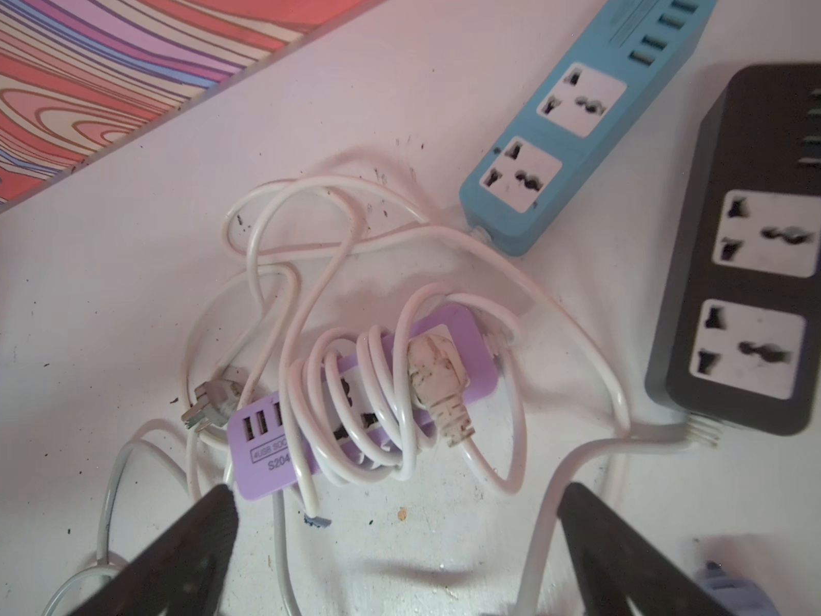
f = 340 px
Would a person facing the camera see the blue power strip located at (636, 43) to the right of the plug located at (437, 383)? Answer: no
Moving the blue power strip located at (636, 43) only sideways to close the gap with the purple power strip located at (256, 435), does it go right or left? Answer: left
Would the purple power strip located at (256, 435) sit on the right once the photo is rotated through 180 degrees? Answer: yes
